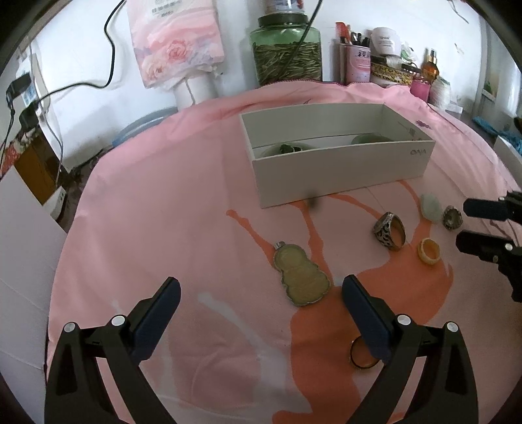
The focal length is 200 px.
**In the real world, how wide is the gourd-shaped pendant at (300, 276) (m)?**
Looks like 0.025 meters.

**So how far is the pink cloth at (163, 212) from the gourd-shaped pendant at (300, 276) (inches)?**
Close to 5.3 inches.

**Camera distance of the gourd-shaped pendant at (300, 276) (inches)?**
4.8 inches, roughly.

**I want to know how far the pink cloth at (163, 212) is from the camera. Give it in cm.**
About 17.3 centimeters from the camera.

